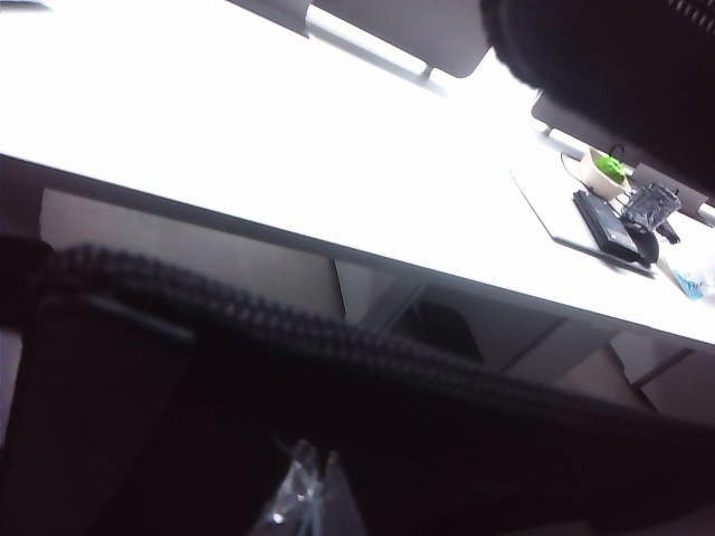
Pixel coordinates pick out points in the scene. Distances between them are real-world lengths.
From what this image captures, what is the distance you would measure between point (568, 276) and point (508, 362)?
727mm

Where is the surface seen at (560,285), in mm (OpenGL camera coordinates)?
(284, -23, -747)

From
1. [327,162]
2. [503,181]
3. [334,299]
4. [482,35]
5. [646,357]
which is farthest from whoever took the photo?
[646,357]

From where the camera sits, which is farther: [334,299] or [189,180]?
[334,299]

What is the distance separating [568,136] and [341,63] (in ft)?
2.70

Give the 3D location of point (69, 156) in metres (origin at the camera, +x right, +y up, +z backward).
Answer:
(-0.251, 0.095, -0.431)

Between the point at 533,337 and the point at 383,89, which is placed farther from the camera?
the point at 533,337

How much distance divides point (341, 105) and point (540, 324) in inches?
34.57

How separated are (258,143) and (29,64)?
23.2 cm

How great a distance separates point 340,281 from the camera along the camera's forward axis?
66.52 inches

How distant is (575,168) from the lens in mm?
1253

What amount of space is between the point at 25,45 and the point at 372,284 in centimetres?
108.7

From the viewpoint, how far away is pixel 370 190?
656mm

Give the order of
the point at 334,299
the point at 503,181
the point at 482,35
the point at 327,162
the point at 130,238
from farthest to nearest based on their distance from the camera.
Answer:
the point at 334,299, the point at 130,238, the point at 482,35, the point at 503,181, the point at 327,162

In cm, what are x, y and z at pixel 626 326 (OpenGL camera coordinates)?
(40.3, -8.9, -79.4)

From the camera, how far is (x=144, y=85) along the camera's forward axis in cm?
56.3

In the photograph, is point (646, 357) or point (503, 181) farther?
point (646, 357)

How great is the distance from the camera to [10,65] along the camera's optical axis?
1.557ft

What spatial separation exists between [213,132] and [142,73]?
0.11 m

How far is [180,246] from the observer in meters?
1.47

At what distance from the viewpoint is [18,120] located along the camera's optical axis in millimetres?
431

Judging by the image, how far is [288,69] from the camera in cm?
79.7

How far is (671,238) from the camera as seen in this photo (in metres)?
1.22
